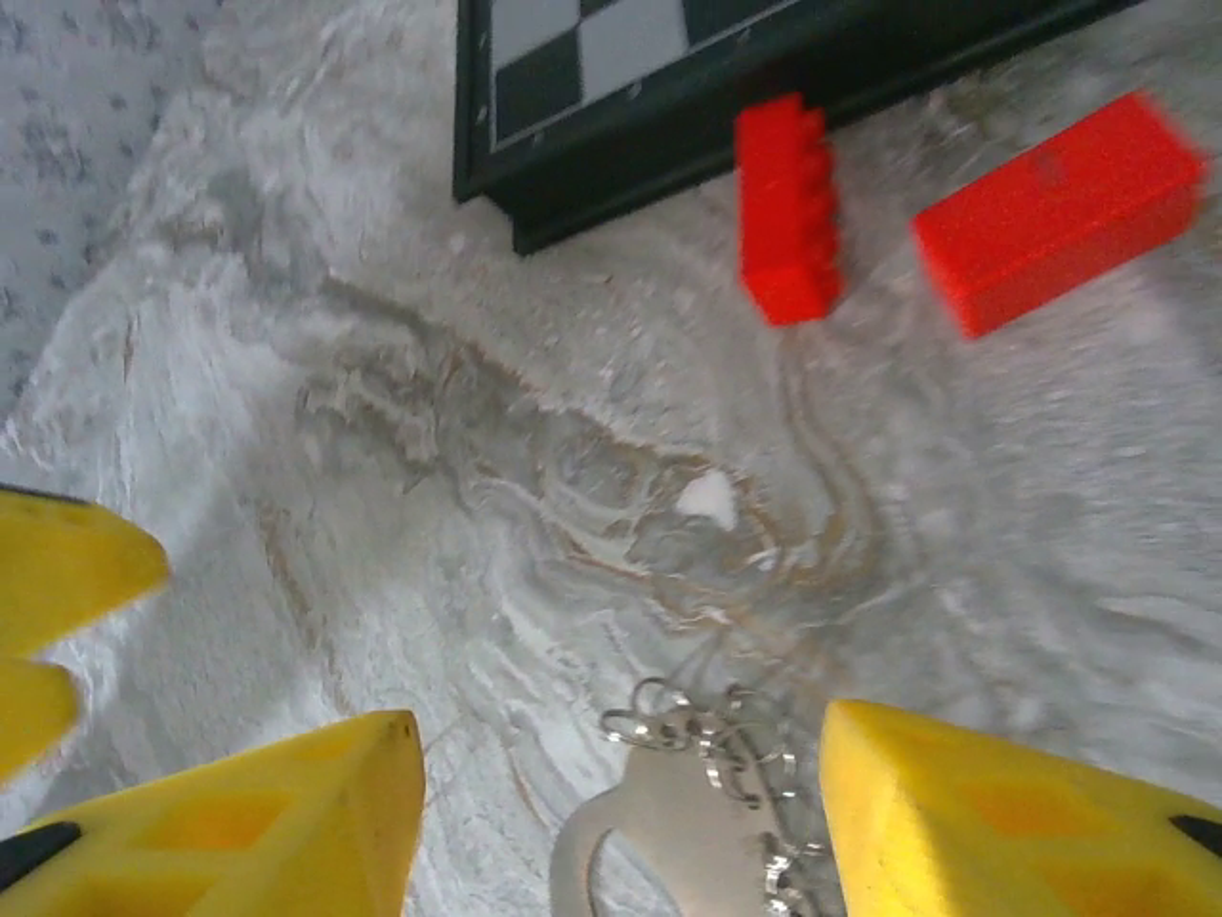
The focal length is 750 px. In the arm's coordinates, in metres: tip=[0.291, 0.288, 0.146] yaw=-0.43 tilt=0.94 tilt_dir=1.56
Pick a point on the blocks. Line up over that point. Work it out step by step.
Blocks: at (787, 211)
Spot straight below the gripper: (858, 751)
Gap right in the picture ≈ 0.008 m, ignoring height (the point only appears left of the landing spot because of the viewpoint)
Gap up in the picture ≈ 0.149 m
Picture right, in the arm's axes = (cos(yaw), sin(yaw)) = (cos(-0.43), sin(-0.43)) = (0.909, -0.417)
Picture up, in the arm's axes = (-sin(yaw), cos(yaw)) = (0.417, 0.909)
Move = gap right × picture right + gap up × picture up = 0.008 × (0.909, -0.417) + 0.149 × (0.417, 0.909) = (0.069, 0.132) m
Target = tip + move = (0.291, 0.288) + (0.069, 0.132) = (0.360, 0.420) m
Length of the move = √(0.069² + 0.132²) = 0.149 m
Lined up to begin with (within 0.02 m)? 0.149 ≥ 0.02, so no
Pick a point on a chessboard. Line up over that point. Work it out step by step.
Chessboard: at (631, 58)
Spot straight below the gripper: (858, 751)
Gap right in the picture ≈ -0.036 m
Gap up in the picture ≈ 0.225 m
Picture right, in the arm's axes = (cos(yaw), sin(yaw)) = (cos(-0.43), sin(-0.43)) = (0.909, -0.417)
Picture up, in the arm's axes = (-sin(yaw), cos(yaw)) = (0.417, 0.909)
Move = gap right × picture right + gap up × picture up = -0.036 × (0.909, -0.417) + 0.225 × (0.417, 0.909) = (0.061, 0.220) m
Target = tip + move = (0.291, 0.288) + (0.061, 0.220) = (0.352, 0.508) m
Length of the move = √(0.061² + 0.220²) = 0.228 m
Lined up to begin with (within 0.02 m)? 0.228 ≥ 0.02, so no
